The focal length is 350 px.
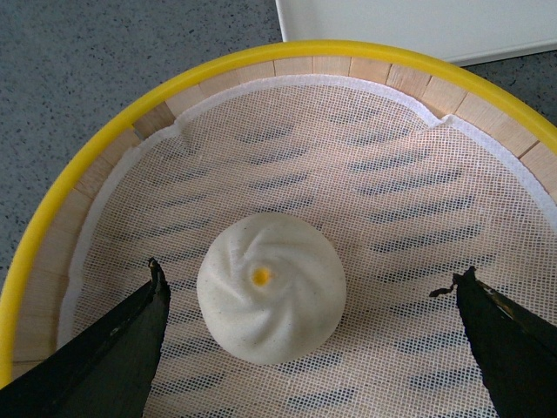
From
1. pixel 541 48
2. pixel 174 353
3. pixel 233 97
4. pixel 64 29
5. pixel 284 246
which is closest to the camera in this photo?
pixel 284 246

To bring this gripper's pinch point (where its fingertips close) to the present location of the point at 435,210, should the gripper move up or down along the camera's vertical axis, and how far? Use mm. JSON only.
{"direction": "up", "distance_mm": 23}

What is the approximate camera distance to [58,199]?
0.134 m

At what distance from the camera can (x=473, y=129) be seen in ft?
0.477

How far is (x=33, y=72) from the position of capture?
0.251 meters

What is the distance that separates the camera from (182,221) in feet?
0.533

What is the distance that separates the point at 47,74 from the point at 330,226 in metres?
0.237

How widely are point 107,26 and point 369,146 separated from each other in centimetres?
22.5

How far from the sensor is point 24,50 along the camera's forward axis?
0.855ft

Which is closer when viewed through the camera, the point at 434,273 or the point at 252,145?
the point at 434,273

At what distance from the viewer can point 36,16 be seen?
274 mm

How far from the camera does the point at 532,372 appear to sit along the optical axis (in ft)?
0.239

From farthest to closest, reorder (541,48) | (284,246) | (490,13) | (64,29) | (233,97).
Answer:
1. (64,29)
2. (490,13)
3. (541,48)
4. (233,97)
5. (284,246)

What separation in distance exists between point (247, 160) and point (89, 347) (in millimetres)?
117

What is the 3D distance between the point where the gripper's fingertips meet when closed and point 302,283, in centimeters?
1.5

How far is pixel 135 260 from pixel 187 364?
5.1cm

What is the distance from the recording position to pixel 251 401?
13.5 centimetres

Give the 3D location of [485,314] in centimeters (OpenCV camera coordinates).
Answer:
(5.2, 2.5, 8.6)

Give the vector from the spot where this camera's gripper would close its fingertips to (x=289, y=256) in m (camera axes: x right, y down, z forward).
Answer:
(-0.005, -0.007, 0.018)

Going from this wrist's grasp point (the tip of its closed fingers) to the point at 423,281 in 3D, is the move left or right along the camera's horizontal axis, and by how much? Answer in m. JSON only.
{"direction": "right", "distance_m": 0.052}

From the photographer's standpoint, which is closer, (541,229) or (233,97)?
(541,229)

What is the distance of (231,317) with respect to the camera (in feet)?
0.382

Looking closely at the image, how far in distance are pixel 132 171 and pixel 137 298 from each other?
0.290 feet

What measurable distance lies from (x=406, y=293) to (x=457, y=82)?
0.088 m

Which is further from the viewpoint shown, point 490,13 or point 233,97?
point 490,13

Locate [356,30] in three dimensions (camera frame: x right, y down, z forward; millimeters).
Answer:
(53, -125, 235)

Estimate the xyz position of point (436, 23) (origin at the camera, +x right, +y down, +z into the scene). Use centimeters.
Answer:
(10.6, -12.8, 23.1)
